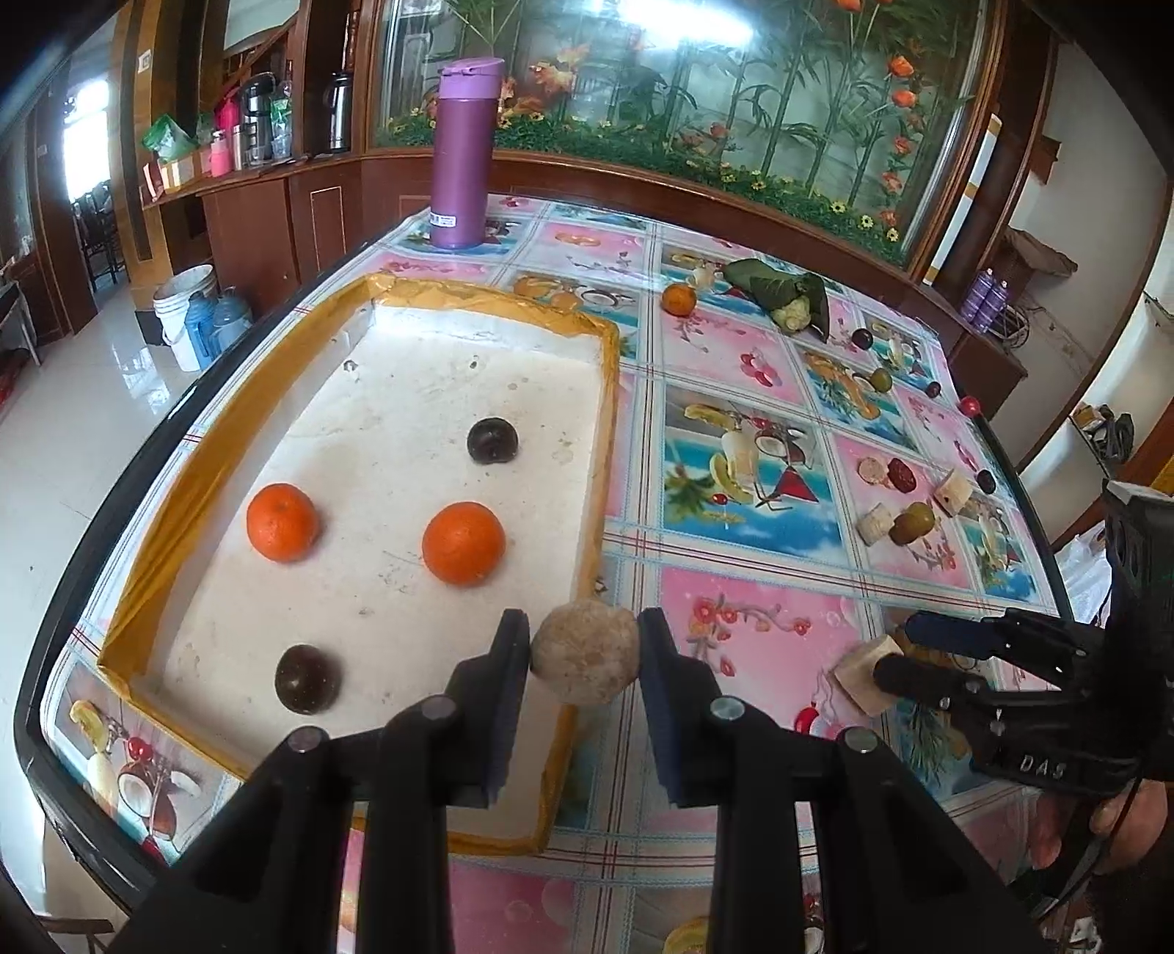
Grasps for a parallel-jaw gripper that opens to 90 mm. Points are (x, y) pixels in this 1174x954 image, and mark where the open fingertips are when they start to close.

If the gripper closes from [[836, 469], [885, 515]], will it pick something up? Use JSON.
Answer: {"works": false, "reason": "misses"}

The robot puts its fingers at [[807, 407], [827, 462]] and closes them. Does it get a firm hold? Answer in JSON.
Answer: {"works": false, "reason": "misses"}

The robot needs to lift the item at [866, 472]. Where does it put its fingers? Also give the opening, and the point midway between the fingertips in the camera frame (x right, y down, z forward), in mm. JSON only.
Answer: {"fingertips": [[844, 455], [892, 496]], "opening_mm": 50, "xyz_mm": [216, -22, 288]}

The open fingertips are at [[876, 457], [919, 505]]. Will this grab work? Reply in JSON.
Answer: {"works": true}

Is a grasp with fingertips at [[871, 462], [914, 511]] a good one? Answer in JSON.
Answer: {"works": false, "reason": "slips"}

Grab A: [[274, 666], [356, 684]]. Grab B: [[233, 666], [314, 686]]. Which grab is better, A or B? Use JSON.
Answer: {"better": "A", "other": "finger_hits_object"}

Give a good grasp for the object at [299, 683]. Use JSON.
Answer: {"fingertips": [[270, 672], [358, 696]]}

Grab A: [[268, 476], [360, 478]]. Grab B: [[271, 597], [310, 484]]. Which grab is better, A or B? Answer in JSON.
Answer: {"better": "B", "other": "misses"}

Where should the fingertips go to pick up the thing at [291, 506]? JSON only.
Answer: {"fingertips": [[243, 568], [336, 503]]}

